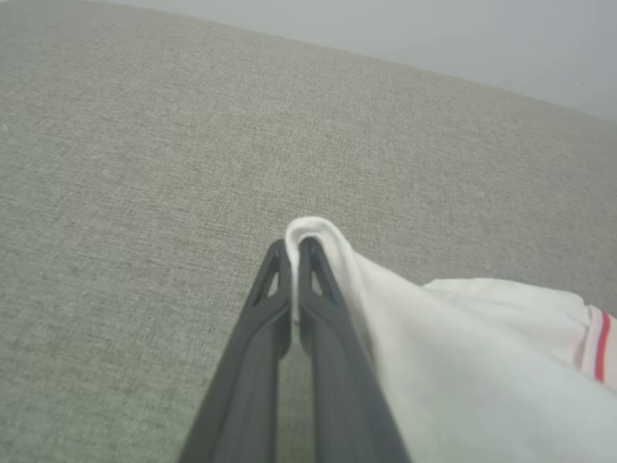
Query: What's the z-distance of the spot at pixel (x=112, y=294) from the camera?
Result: 135 millimeters
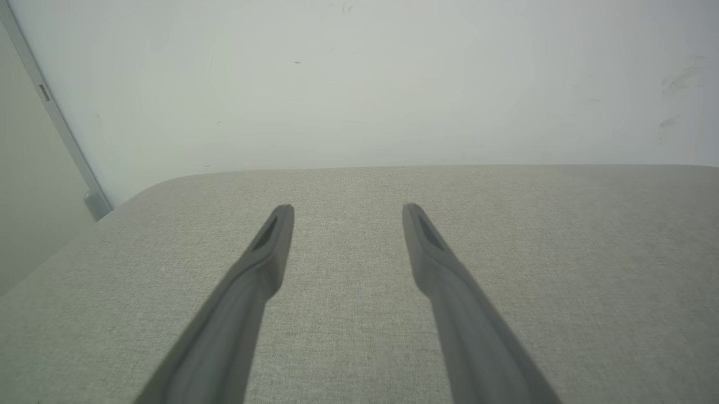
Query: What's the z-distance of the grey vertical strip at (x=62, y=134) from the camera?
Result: 667 millimeters
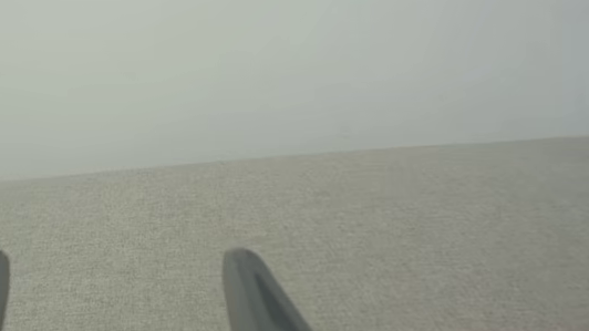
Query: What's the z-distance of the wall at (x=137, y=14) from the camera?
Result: 594 millimeters
